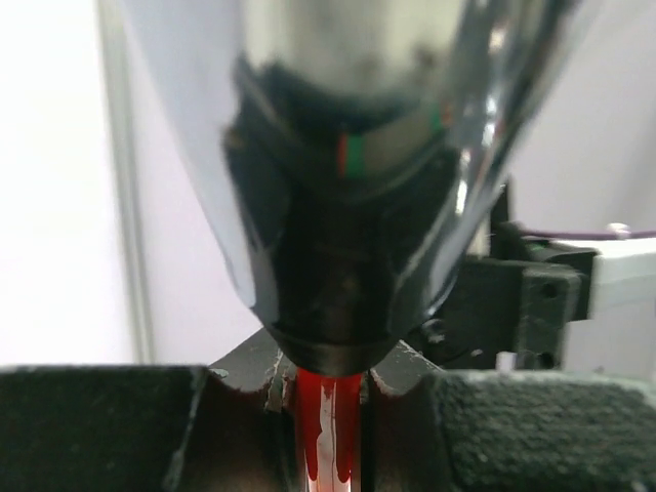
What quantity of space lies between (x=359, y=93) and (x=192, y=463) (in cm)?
4.5

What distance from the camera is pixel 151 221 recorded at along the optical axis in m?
0.770

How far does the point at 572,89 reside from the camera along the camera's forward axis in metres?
0.630

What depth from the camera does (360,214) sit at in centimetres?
5.6

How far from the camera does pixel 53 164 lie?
0.620 meters

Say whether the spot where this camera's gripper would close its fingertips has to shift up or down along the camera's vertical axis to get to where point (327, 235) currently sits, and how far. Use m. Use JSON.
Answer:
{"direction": "up", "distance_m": 0.020}

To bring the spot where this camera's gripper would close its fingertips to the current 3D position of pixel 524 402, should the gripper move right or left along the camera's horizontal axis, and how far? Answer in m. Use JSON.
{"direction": "right", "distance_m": 0.016}

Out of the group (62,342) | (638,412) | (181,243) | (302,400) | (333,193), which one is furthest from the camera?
(181,243)

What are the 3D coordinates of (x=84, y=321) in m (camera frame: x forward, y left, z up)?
(0.685, 0.419, -0.123)

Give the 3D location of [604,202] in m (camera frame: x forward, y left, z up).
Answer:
(0.661, -0.458, 0.079)

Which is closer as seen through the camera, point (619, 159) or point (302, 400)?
point (302, 400)

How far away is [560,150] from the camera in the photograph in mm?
651

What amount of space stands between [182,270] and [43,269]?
0.768 feet

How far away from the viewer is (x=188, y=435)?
39 mm

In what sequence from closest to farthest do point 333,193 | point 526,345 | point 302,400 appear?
point 333,193, point 302,400, point 526,345

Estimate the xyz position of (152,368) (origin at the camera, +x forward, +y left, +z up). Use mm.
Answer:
(35, 15, -10)

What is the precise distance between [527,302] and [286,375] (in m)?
0.152

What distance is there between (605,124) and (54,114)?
872 millimetres

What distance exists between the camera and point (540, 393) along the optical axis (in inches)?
1.30

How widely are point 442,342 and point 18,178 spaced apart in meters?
0.620

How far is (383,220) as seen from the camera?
0.188 feet

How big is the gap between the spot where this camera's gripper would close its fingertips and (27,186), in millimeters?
616

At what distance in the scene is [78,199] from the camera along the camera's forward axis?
2.199 feet

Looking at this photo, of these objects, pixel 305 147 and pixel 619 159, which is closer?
pixel 305 147

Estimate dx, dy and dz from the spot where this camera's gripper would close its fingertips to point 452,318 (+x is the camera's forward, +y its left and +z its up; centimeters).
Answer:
(7.1, -6.8, -1.9)

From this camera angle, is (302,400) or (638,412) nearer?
(638,412)

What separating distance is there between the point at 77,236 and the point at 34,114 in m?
0.196
